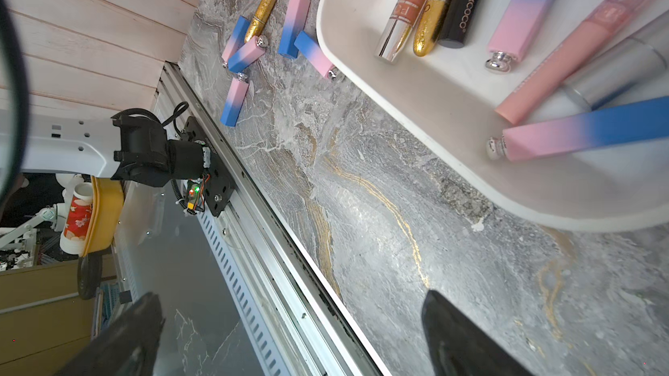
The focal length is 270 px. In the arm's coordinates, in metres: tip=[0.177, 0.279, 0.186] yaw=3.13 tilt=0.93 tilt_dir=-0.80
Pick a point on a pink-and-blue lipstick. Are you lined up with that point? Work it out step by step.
Pink-and-blue lipstick: at (599, 131)
Spot straight below the gripper: (444, 245)
Gap right in the image ≈ 0.090 m
Gap up in the image ≈ 0.072 m
Image right, in the arm's axes = (cos(yaw), sin(yaw)) = (cos(3.13), sin(3.13)) = (-1.000, 0.012)
Image up, in the arm's axes = (-sin(yaw), cos(yaw)) = (-0.012, -1.000)
Move = gap right * image right + gap up * image up = 0.090 * (-1.000, 0.012) + 0.072 * (-0.012, -1.000) = (-0.091, -0.071) m
Target = tip + move = (0.177, 0.279) + (-0.091, -0.071) = (0.086, 0.208) m
Distance to move = sqrt((-0.091)^2 + (-0.071)^2) = 0.115 m
Lined up (within 0.02 m)? 0.115 >= 0.02, so no
